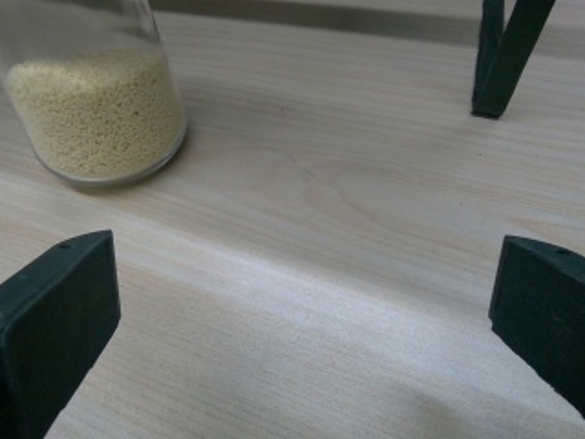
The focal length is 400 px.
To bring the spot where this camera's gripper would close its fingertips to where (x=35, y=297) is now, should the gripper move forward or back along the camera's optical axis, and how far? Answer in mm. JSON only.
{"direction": "back", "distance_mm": 54}

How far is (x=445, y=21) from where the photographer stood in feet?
1.020

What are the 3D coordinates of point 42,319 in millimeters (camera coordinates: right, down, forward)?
(-39, 16, 60)

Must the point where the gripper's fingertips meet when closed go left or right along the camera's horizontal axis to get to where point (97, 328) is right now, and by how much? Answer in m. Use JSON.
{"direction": "left", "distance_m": 0.040}

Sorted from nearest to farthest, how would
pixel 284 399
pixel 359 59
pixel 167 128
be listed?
pixel 284 399
pixel 167 128
pixel 359 59

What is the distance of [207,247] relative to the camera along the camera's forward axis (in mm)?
163

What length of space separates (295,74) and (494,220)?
0.154 meters

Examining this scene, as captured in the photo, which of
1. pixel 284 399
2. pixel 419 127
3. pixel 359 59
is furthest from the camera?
pixel 359 59

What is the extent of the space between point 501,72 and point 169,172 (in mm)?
173

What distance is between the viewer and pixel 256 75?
0.260 metres

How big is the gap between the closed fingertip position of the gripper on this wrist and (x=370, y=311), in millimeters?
48

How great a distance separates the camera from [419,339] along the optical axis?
13.7cm

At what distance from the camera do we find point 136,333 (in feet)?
0.451

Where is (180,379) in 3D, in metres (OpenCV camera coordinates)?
(-0.037, 0.052, 0.127)

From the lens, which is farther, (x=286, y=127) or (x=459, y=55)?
(x=459, y=55)

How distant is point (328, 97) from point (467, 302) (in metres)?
0.145

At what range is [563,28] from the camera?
29.6 cm

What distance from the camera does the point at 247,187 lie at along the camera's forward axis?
0.188 metres

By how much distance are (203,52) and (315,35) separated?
8.4 centimetres

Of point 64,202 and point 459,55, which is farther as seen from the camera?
point 459,55

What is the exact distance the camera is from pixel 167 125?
186 millimetres

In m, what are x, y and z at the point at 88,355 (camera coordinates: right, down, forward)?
(-0.039, 0.026, 0.072)

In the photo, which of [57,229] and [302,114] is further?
[302,114]

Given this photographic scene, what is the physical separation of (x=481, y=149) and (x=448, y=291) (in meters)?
0.090

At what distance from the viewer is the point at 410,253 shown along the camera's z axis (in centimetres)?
16.1

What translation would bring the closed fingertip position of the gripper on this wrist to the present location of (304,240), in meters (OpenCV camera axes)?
(0.003, 0.002, 0.054)
